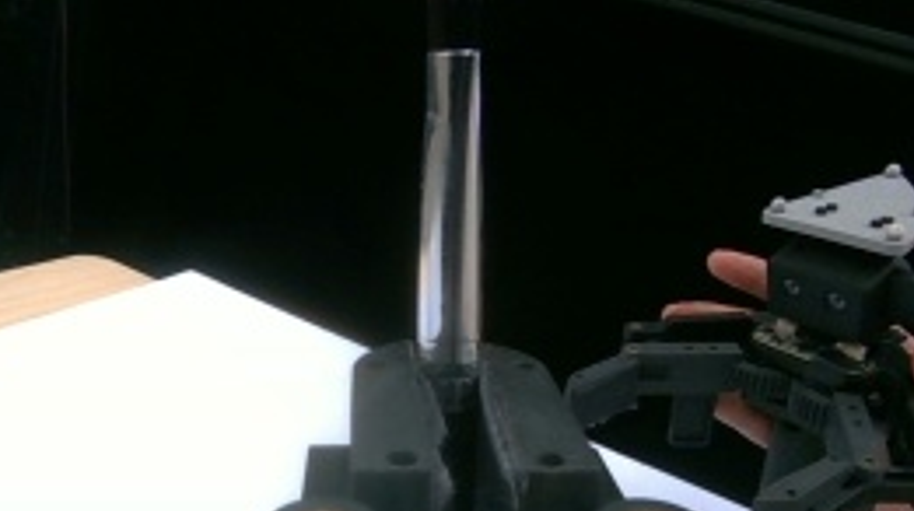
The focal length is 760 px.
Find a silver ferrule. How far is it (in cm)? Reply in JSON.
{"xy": [460, 218], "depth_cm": 9.2}
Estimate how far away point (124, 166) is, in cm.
148.1
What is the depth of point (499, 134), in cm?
111.9
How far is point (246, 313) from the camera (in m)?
0.575
